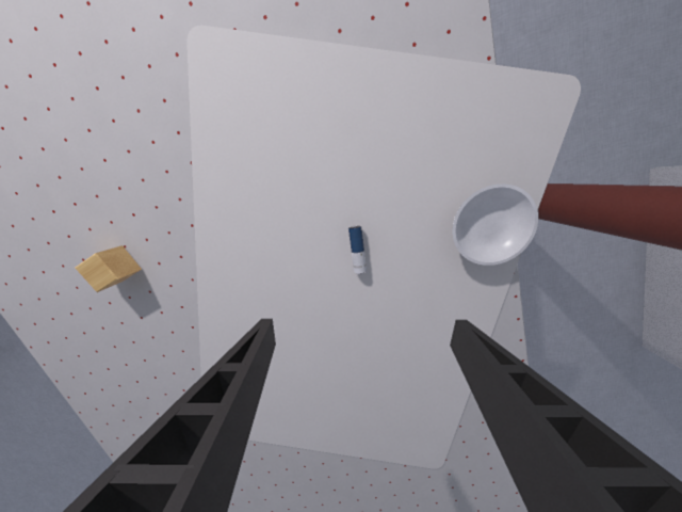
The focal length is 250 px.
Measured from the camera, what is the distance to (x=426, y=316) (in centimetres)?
29.7

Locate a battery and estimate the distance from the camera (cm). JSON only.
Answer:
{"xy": [357, 249], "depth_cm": 26.2}

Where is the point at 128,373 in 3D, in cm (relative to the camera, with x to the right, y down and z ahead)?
(-29.9, 16.5, 35.1)

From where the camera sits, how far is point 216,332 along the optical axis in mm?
320

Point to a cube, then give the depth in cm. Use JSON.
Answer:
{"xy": [108, 268], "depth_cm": 26.6}

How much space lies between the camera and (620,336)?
4.165 feet

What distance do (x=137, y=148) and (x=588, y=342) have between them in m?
1.898

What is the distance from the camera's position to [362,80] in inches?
9.05

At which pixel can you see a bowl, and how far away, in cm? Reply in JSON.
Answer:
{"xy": [494, 224], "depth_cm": 25.7}

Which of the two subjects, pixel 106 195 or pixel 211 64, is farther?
pixel 106 195

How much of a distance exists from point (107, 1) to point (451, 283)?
0.428 meters

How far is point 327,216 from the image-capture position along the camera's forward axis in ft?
0.880

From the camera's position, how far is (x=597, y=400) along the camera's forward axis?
4.563 feet

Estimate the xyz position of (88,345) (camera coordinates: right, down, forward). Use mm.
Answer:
(-343, 121, 339)

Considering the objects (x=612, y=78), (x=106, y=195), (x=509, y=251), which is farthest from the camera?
(x=612, y=78)

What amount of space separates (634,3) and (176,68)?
1546 mm

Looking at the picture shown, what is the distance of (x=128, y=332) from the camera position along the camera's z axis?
0.330 metres

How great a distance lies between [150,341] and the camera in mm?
332

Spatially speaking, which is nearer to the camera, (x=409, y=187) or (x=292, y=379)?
(x=409, y=187)

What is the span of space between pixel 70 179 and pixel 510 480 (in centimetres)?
69.6
